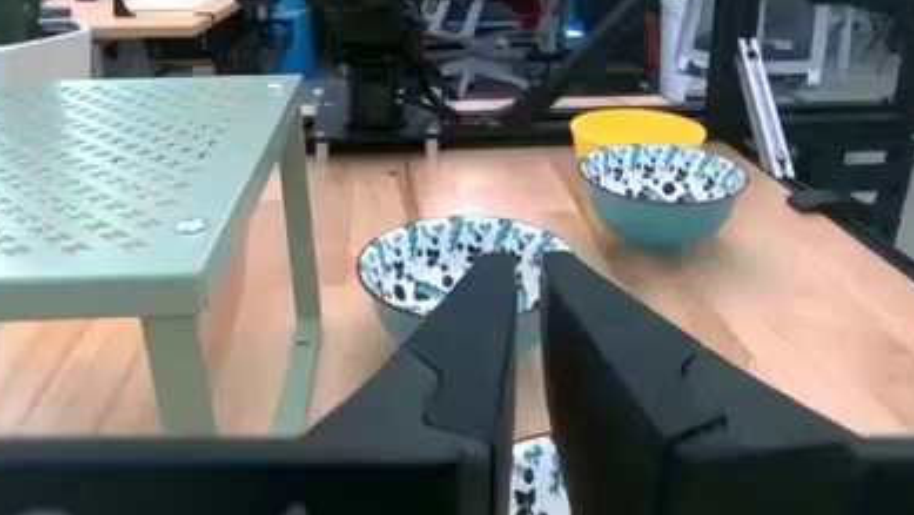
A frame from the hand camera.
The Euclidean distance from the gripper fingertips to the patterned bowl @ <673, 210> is 40 centimeters.
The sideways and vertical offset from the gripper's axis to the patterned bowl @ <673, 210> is 12 centimeters right and 14 centimeters down.
